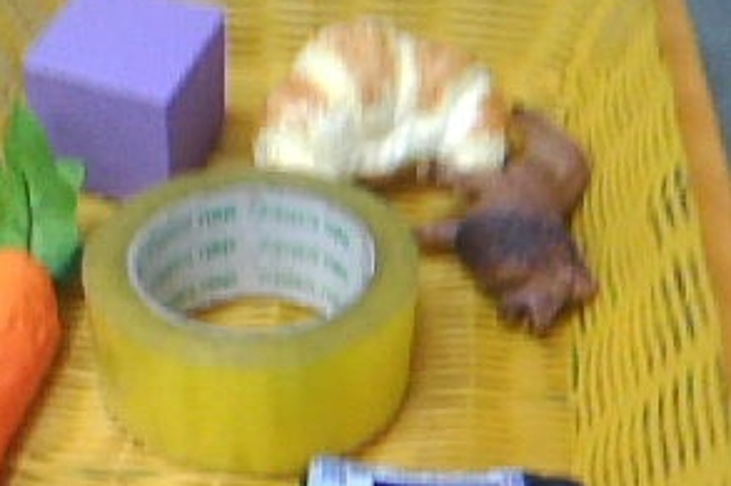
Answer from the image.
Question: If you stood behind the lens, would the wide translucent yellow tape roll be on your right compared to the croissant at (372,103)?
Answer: No.

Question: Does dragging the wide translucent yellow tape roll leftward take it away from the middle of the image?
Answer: Yes.

